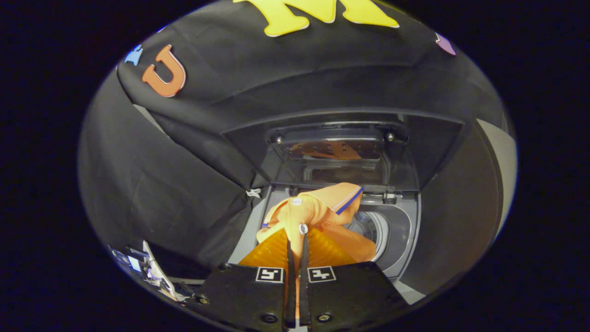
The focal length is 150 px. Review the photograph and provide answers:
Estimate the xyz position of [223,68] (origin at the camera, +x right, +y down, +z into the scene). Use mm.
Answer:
(-247, -373, 321)

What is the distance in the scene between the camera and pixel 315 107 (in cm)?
47.9

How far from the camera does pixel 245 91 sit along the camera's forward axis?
1.407ft

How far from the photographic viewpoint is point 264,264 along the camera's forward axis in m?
0.074

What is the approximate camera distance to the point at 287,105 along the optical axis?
0.483m

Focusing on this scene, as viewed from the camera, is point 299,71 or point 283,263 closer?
point 283,263

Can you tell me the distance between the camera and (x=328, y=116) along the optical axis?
16.6cm

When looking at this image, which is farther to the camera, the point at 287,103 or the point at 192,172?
the point at 192,172

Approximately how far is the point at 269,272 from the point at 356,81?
1.662ft

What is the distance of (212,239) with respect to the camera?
0.927 metres

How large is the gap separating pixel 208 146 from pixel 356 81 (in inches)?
31.46

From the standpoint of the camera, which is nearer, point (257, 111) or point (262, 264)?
point (262, 264)

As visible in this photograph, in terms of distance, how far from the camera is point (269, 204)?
13.60 inches

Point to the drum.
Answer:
(371, 228)

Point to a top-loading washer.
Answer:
(400, 239)

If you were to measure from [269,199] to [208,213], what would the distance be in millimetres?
830

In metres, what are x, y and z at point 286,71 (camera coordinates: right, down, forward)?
(-0.037, -0.329, 0.352)

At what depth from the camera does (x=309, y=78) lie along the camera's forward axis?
0.369m

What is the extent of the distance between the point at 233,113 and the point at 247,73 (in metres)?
0.220
